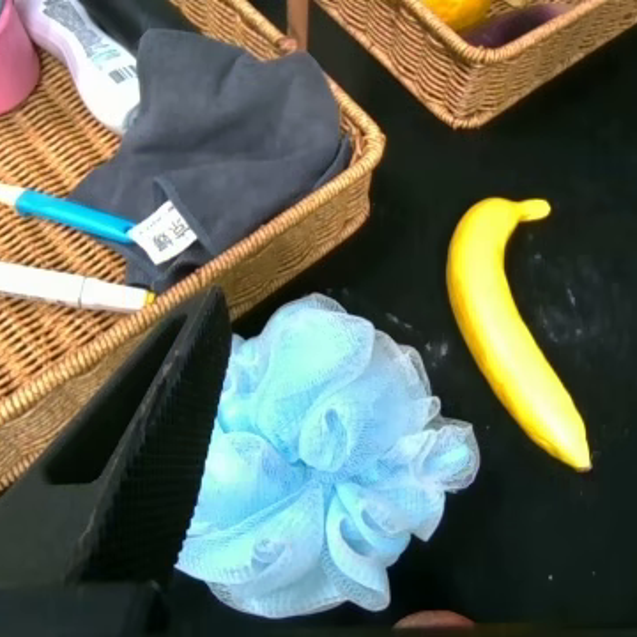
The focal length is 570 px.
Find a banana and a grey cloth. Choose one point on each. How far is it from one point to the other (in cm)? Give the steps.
Banana: at (514, 363), depth: about 33.1 cm
Grey cloth: at (234, 142), depth: about 33.5 cm
Difference in the image plane: about 20.8 cm
Depth difference = 33.5 - 33.1 = 0.4 cm
Straight-line distance = sqrt(difference in the image plane^2 + depth difference^2) = sqrt(20.8^2 + 0.4^2) = 20.8 cm
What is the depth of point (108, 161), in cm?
35.7
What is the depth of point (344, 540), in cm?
21.7
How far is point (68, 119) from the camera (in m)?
0.377
